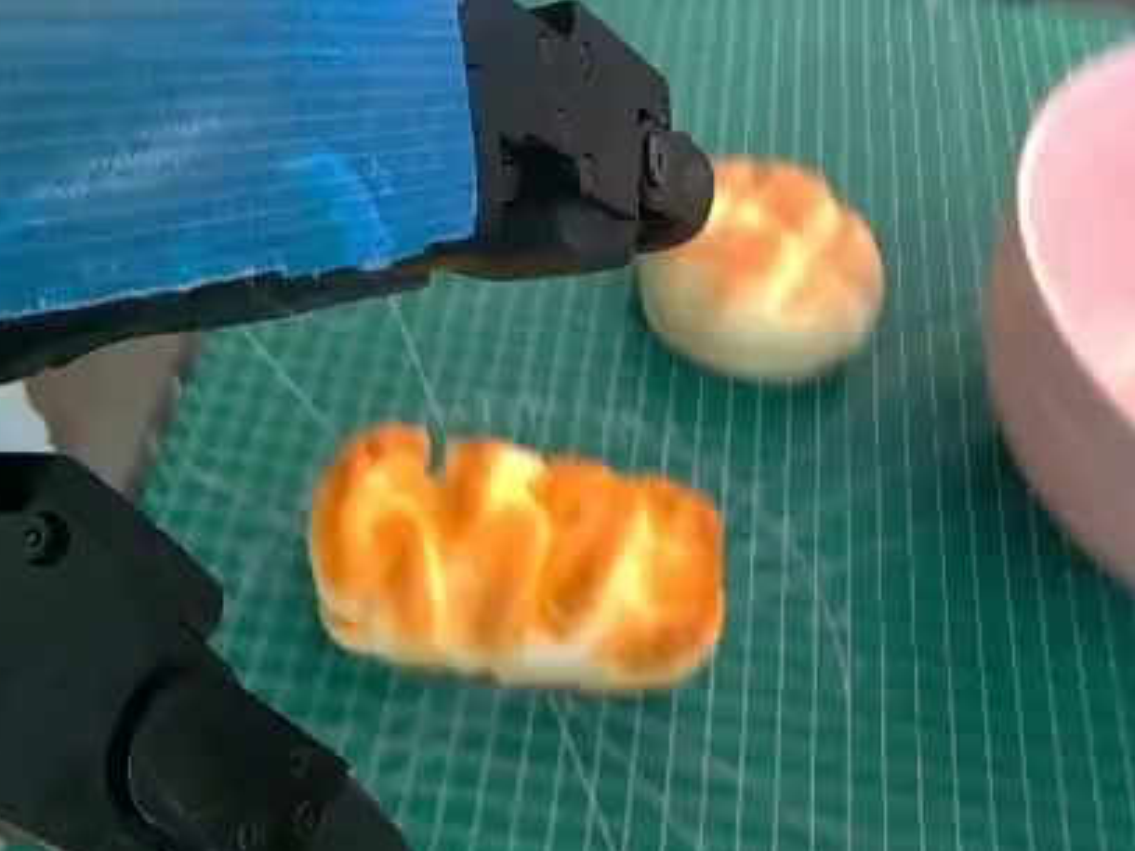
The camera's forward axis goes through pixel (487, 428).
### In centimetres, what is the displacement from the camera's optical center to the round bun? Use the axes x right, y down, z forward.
(8.2, -4.7, 32.7)

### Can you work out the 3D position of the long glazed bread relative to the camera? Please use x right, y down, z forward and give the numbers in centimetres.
(0.7, 3.2, 27.1)

